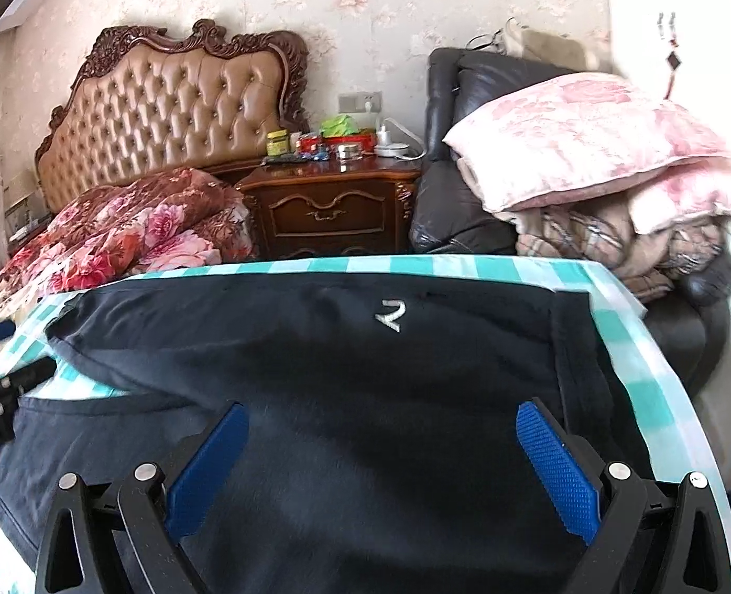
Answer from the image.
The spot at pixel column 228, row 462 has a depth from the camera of 9.1 cm.
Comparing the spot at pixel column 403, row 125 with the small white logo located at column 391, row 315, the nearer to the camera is the small white logo located at column 391, row 315.
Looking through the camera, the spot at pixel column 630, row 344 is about 26.1 cm away.
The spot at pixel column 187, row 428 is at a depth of 22.6 cm.
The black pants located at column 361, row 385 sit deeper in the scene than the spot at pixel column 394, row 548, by 10.4 cm.
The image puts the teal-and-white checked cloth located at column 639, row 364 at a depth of 23.7 cm.
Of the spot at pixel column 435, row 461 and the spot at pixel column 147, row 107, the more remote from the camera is the spot at pixel column 147, row 107.
